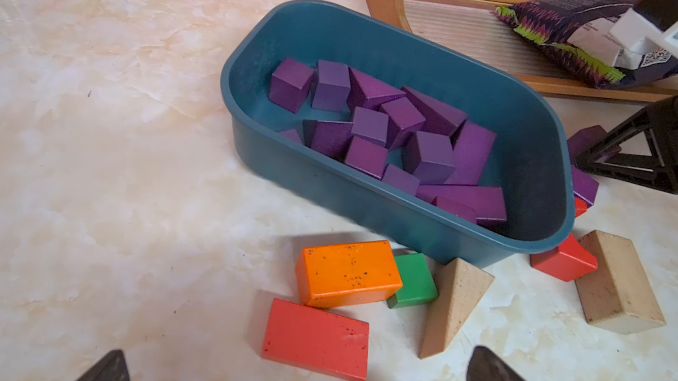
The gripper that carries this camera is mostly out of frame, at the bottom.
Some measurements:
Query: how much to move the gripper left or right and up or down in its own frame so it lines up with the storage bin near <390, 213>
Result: Right 63mm, down 32mm.
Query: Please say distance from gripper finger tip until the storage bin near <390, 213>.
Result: 140mm.
